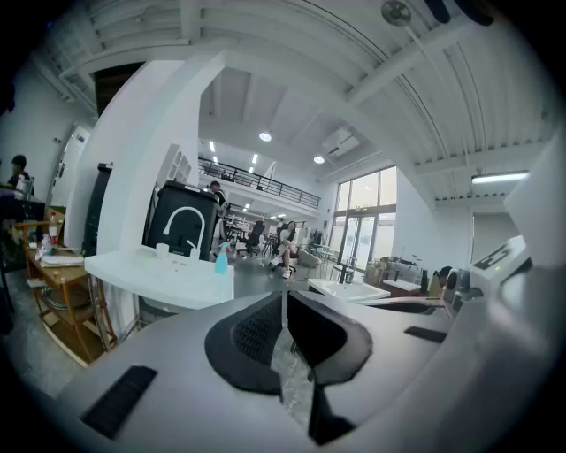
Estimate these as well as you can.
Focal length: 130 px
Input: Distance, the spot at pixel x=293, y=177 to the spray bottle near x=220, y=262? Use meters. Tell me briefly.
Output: Roughly 6.8 m in a straight line.
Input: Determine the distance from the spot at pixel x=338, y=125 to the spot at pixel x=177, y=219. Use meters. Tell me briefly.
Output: Roughly 5.8 m.
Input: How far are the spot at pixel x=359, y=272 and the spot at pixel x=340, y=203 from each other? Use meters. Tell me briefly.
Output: About 3.5 m apart.
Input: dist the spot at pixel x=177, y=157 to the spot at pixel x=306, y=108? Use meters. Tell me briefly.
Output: Around 4.4 m, point to point.
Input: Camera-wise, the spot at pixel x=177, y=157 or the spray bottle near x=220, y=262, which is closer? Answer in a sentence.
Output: The spray bottle near x=220, y=262 is closer.
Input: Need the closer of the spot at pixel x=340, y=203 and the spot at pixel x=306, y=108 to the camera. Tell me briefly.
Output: Looks like the spot at pixel x=306, y=108.
